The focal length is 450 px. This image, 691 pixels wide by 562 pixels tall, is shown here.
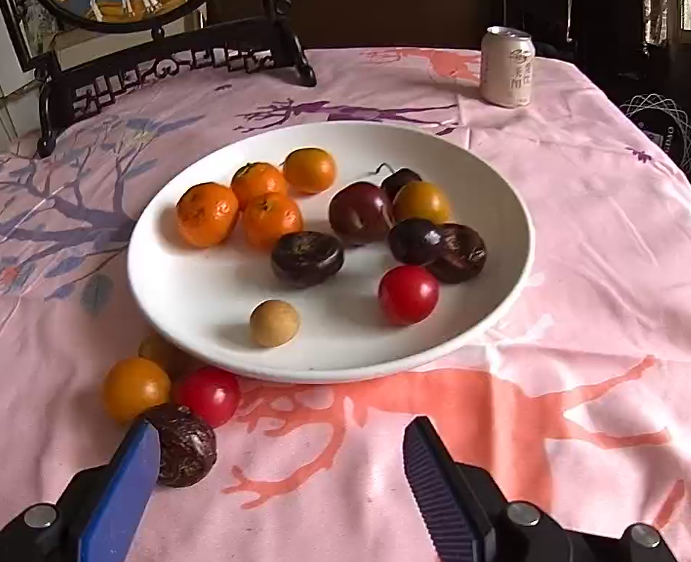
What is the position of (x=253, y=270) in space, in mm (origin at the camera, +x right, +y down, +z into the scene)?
(-57, -7, 279)

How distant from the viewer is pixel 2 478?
0.569 ft

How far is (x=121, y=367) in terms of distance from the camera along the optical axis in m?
0.195

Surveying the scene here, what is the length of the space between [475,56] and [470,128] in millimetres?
338

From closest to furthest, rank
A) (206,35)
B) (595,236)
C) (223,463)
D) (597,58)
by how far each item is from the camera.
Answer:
(223,463) < (595,236) < (206,35) < (597,58)

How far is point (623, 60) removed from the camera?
6.424 feet

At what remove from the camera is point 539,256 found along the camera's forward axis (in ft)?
0.926

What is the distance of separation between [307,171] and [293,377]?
6.87 inches

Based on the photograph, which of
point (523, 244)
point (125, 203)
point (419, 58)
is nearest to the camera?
point (523, 244)

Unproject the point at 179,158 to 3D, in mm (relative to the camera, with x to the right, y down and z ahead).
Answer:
(-158, -121, 406)

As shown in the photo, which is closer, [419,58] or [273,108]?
[273,108]

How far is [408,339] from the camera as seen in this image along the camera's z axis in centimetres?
23.0

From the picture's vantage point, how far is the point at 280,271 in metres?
0.253

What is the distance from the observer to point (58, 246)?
12.68 inches

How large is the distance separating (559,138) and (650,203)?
11.8cm

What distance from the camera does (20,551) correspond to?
5.1cm

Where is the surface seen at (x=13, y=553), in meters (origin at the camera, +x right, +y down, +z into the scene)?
(-0.055, 0.046, 0.050)

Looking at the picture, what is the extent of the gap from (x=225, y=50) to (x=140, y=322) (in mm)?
469

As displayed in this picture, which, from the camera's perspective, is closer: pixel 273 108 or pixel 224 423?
pixel 224 423

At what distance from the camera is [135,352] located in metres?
0.239

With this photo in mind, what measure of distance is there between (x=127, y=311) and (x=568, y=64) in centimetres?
74.6

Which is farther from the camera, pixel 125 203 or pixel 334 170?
pixel 125 203

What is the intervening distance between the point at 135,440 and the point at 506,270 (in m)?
0.207
